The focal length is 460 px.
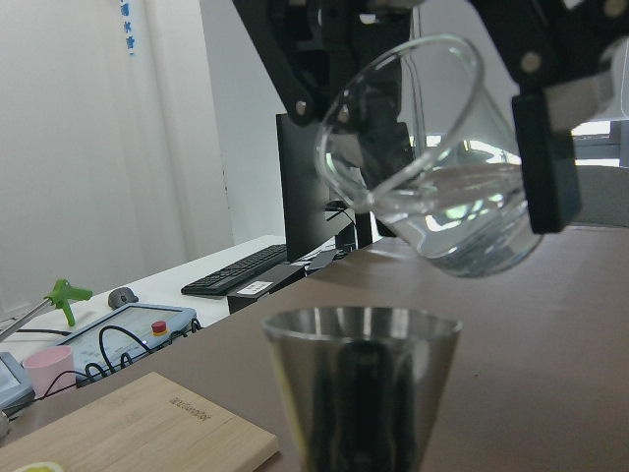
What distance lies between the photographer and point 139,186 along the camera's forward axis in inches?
104.12

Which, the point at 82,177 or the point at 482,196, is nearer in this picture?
the point at 482,196

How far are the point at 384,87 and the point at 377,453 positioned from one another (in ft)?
0.37

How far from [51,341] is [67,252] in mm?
1603

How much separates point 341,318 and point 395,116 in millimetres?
89

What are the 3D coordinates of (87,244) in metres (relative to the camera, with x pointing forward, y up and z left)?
(2.509, -0.032, 1.246)

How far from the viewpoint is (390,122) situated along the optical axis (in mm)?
145

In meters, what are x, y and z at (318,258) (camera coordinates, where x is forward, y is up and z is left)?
(1.283, -0.055, -0.011)

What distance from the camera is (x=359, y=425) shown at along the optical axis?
0.14m

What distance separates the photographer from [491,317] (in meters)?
0.71

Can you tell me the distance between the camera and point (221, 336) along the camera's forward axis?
2.400ft

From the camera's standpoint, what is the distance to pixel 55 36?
230.3cm

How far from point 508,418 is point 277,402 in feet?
0.84

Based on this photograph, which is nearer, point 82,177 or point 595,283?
point 595,283

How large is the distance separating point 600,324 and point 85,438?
2.225 ft

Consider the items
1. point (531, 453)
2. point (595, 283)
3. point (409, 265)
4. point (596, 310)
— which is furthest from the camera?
point (409, 265)

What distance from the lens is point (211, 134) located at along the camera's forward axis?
92.66 inches

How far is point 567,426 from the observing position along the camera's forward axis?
1.489 feet

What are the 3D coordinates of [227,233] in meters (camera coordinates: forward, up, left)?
(2.460, 0.027, 0.471)

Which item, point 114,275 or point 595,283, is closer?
point 595,283

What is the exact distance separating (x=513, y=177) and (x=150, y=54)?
8.642 feet

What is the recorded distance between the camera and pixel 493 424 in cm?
47.0

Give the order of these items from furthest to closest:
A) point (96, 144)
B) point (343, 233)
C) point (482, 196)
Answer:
point (96, 144)
point (343, 233)
point (482, 196)
